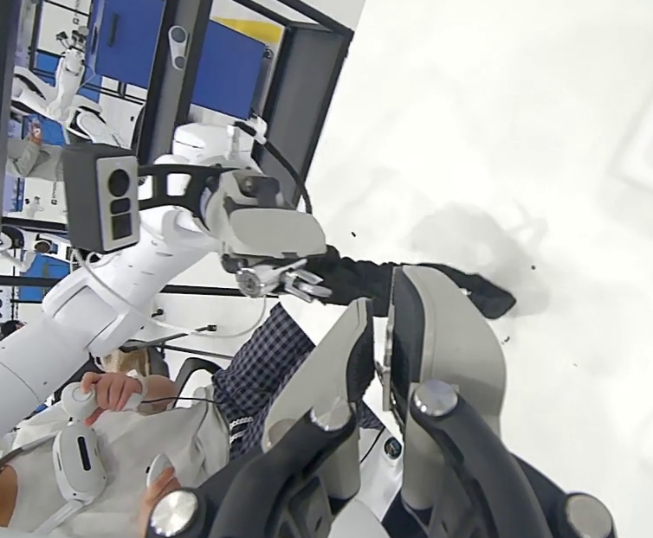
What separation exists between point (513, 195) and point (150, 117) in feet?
3.656

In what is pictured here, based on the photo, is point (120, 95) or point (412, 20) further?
point (120, 95)

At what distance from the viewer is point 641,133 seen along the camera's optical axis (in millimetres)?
299

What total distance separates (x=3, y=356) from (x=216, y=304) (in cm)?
209.1

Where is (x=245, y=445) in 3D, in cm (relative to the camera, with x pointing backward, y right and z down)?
(-94.7, -18.7, 39.5)

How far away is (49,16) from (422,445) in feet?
17.064

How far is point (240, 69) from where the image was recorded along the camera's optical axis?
2.036 meters

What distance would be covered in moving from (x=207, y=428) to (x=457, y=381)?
100.0cm

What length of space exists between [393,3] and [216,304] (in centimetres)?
225.3

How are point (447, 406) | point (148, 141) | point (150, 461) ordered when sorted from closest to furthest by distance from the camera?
point (447, 406) → point (150, 461) → point (148, 141)

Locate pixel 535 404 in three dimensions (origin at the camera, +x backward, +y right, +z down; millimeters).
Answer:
(-391, 212, 139)

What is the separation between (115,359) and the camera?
1.942 metres

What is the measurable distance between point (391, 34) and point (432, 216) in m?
0.291

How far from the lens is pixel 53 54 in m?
4.001

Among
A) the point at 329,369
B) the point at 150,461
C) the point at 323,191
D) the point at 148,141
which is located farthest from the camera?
the point at 148,141

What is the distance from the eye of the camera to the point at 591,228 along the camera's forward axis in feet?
1.186

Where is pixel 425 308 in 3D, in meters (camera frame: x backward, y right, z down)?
(-0.104, 0.025, 0.010)

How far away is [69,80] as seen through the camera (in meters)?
2.634

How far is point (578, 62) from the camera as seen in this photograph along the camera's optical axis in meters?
0.381

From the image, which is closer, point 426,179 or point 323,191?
point 426,179

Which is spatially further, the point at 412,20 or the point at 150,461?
the point at 150,461

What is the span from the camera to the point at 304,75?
120.8cm

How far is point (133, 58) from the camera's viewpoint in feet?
6.338
